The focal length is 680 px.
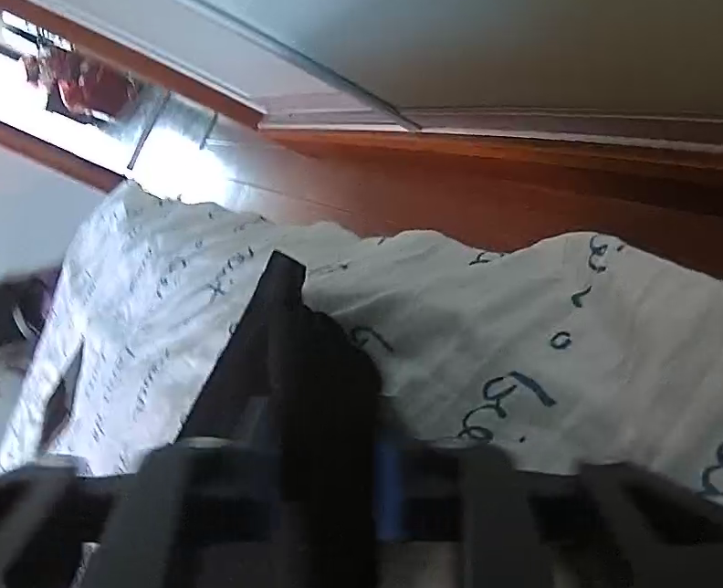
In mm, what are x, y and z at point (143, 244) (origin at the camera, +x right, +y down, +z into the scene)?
(-156, -35, 472)

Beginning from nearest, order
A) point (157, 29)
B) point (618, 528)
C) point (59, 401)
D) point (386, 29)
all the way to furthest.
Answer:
point (618, 528) < point (59, 401) < point (386, 29) < point (157, 29)

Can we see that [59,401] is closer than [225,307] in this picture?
No

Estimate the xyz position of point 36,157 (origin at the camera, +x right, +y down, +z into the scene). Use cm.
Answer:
(-129.1, -53.7, 245.7)

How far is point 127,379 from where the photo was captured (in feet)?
1.30

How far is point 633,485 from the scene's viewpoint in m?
0.09

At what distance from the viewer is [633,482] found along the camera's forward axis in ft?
0.28

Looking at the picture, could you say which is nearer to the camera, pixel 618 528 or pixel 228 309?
pixel 618 528

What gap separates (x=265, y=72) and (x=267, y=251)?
1017 millimetres

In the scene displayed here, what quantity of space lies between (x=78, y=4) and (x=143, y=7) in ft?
1.13

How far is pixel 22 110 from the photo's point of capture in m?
3.83

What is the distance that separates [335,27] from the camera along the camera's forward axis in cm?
76.9

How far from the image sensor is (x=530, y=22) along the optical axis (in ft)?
1.79

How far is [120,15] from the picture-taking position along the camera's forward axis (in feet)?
3.92

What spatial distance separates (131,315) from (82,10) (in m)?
1.20

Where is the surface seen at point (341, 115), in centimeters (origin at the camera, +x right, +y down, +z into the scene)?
(-3.5, -33.0, 123.4)

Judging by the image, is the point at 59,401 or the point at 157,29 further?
the point at 157,29

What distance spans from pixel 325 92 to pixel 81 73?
3692 mm

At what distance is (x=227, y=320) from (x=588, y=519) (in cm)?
22.7

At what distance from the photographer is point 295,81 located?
1.16 meters

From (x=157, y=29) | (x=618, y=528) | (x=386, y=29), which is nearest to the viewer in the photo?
(x=618, y=528)

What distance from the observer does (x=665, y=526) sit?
77 millimetres

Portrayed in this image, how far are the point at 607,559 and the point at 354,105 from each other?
1114 millimetres
